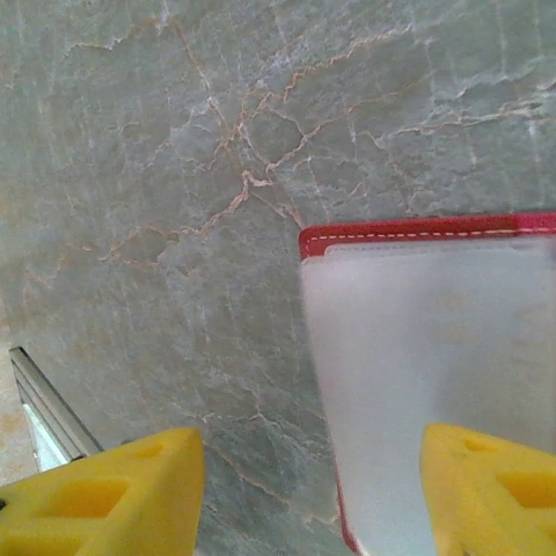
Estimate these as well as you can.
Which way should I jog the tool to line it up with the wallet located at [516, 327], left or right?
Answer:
right
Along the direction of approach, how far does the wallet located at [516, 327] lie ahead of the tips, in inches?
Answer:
0.3
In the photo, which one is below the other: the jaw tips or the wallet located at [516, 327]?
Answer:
the jaw tips
